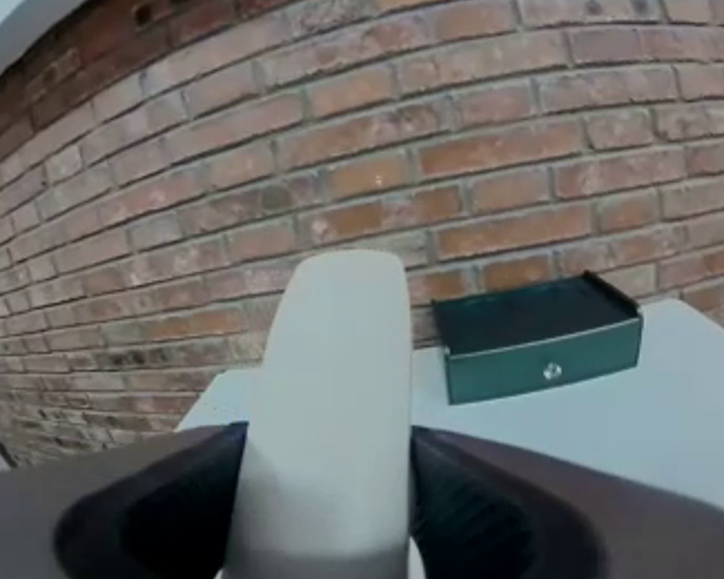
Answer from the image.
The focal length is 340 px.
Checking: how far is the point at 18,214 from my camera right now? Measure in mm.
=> Approx. 522 mm.
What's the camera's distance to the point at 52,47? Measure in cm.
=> Approx. 38.6 cm.
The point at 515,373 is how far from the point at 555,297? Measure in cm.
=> Approx. 13.8 cm.
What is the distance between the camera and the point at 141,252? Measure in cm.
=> Approx. 52.6 cm.
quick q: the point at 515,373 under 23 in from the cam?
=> Yep.
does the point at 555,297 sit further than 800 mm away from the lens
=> Nope.
